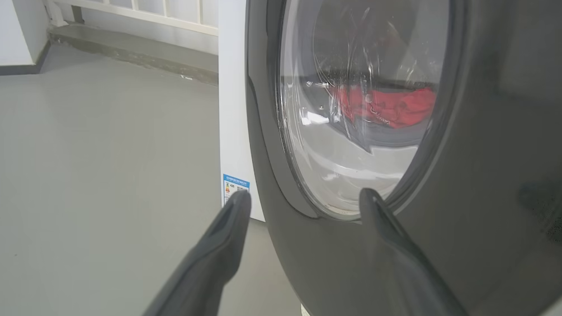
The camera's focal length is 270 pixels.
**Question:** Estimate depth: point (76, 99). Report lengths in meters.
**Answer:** 1.192 meters.

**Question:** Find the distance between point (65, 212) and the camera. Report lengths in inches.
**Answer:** 27.5 inches.

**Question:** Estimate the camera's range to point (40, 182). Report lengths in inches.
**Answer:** 30.7 inches.

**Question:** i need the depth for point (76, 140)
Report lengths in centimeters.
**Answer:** 95.7 centimeters.

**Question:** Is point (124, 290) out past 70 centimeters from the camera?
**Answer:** No.

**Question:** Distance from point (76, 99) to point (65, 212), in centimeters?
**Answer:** 69.7 centimeters.

